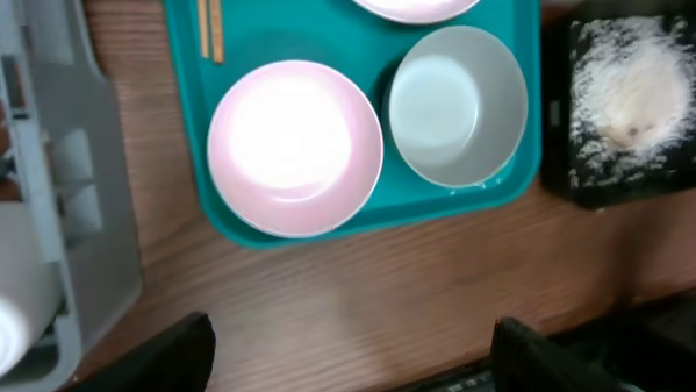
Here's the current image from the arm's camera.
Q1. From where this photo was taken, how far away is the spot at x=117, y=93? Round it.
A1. 0.27 m

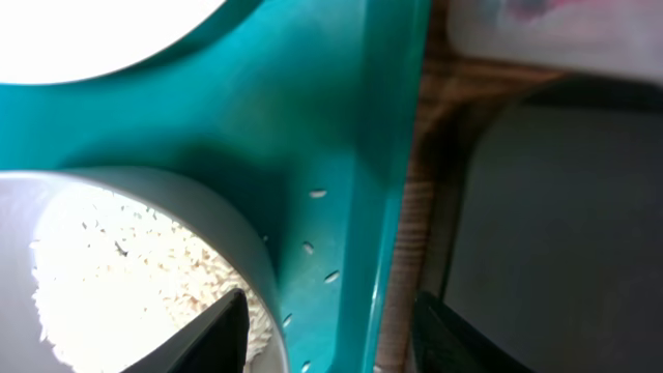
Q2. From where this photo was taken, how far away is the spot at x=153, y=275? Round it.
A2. 0.12 m

